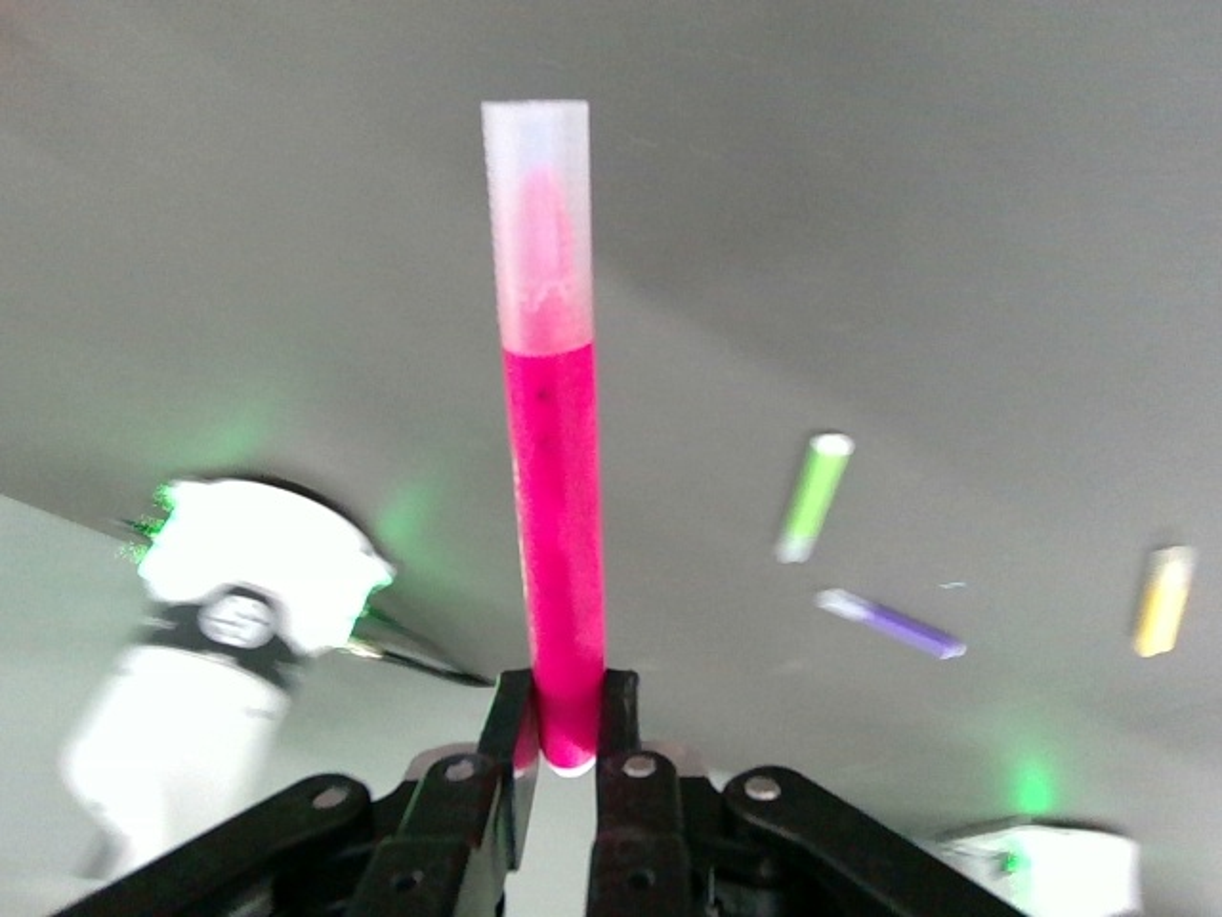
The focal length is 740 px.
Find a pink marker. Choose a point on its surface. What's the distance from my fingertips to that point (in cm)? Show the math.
Where the fingertips would meet: pixel (570, 746), depth ≈ 16.4 cm
Pink marker: pixel (537, 142), depth ≈ 10.3 cm
Ahead = object depth - fingertip depth = 10.3 - 16.4 = -6.1 cm
Right of the fingertips ≈ -0.1 cm
Down from the fingertips ≈ -10.7 cm
Distance = sqrt(ahead^2 + right^2 + down^2) = sqrt((-6.1)^2 + (-0.1)^2 + (-10.7)^2) = 12.3 cm
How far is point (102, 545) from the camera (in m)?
0.75
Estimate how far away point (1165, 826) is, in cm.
85.1
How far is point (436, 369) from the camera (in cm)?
46.2
